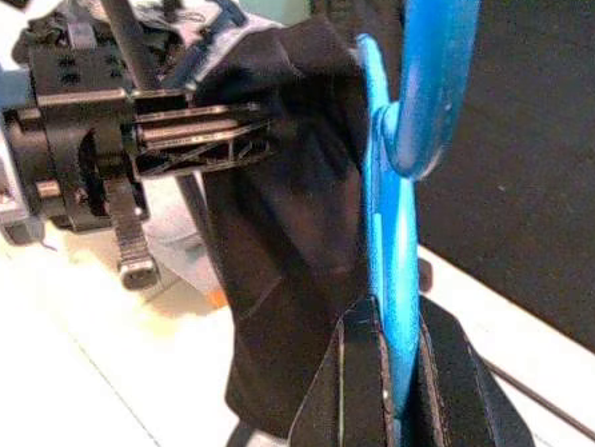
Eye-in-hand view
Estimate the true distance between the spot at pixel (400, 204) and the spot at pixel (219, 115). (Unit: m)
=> 0.116 m.
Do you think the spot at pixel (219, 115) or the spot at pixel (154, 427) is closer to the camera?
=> The spot at pixel (219, 115).
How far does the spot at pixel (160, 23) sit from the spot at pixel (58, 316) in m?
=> 0.625 m.
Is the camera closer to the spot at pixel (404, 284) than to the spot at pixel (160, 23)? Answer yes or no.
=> Yes.
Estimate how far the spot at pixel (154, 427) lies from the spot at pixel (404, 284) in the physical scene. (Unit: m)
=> 0.994 m.
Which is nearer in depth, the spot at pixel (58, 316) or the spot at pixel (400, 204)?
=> The spot at pixel (400, 204).
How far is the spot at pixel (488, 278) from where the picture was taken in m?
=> 1.033 m.
